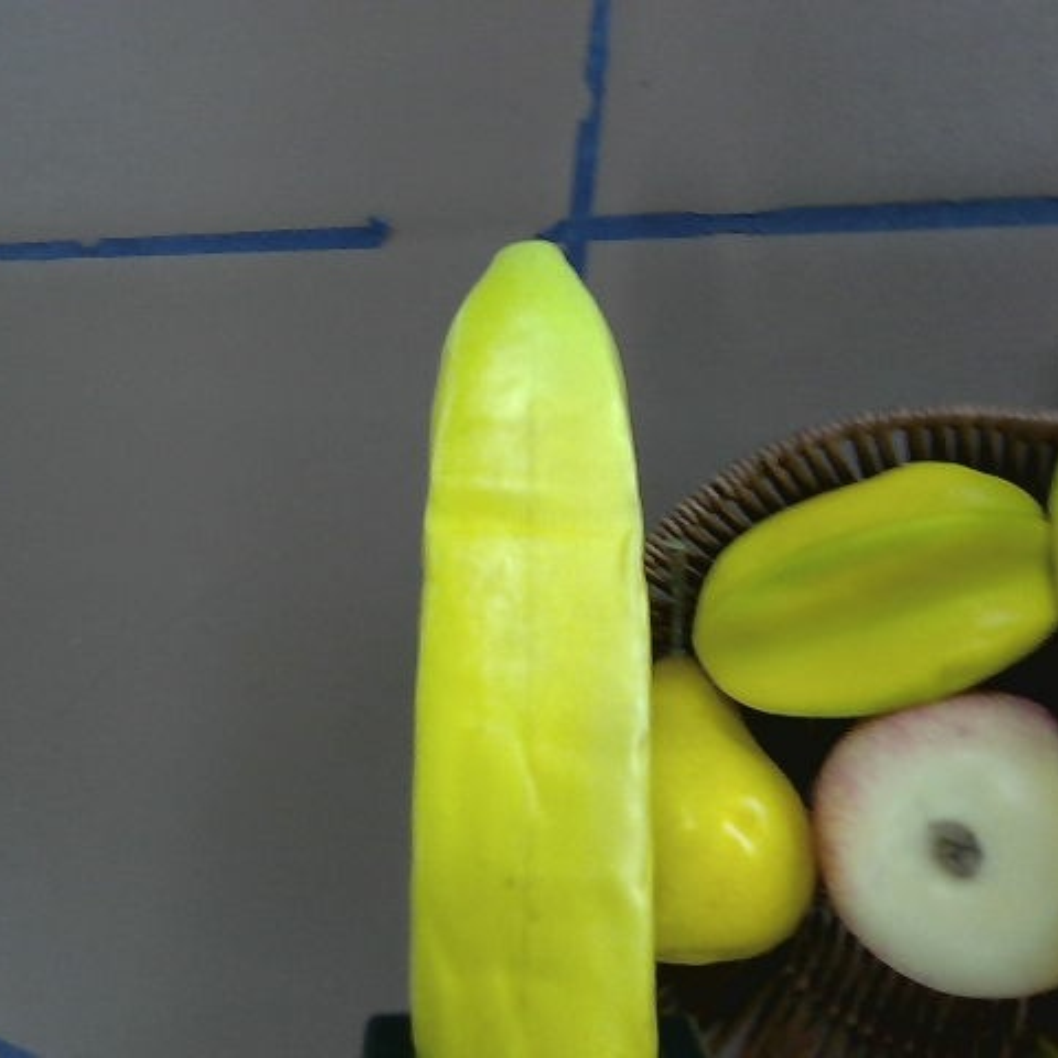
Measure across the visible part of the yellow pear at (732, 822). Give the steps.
Physical size ≈ 7.2 cm
Edge pixels: (729, 700), (736, 958)
Size in pixels = sqrt((736 - 729)^2 + (958 - 700)^2) = 258 px
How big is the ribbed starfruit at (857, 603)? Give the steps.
Physical size ≈ 9.7 cm
Edge pixels: (702, 658), (1047, 537)
Size in pixels = sqrt((1047 - 702)^2 + (658 - 537)^2) = 366 px
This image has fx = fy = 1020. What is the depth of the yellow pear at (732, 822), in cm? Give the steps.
Distance from the camera = focal length * physical size / size in pixels = 1020 * 7.2 / 258 = 28.5 cm
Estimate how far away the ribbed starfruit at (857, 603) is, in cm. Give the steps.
Distance from the camera = focal length * physical size / size in pixels = 1020 * 9.7 / 366 = 27.0 cm
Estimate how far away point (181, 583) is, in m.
0.476
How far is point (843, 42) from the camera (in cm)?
36.9
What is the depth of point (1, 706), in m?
0.520
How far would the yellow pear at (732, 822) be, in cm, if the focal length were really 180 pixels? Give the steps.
Distance from the camera = focal length * physical size / size in pixels = 180 * 7.2 / 258 = 5.0 cm
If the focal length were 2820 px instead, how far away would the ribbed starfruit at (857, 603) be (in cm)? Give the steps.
Distance from the camera = focal length * physical size / size in pixels = 2820 * 9.7 / 366 = 74.7 cm
